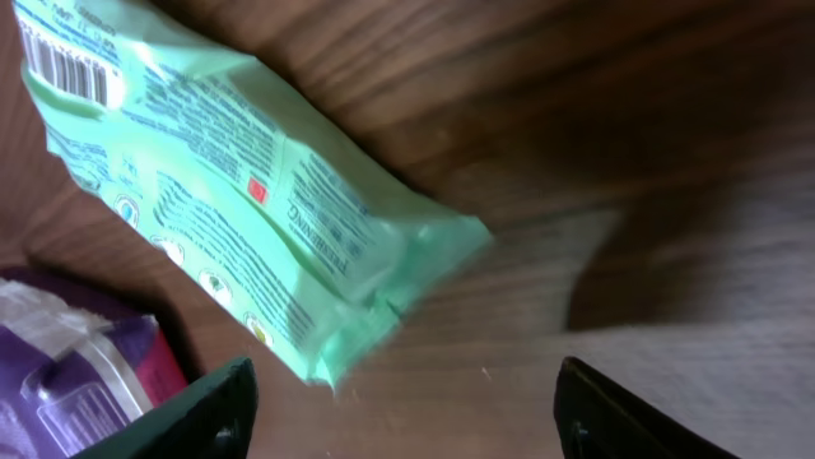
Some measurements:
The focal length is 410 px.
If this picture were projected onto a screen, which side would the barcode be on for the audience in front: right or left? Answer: left
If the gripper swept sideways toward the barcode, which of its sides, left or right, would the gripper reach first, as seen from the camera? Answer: right
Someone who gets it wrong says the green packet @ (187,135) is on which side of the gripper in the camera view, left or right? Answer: right
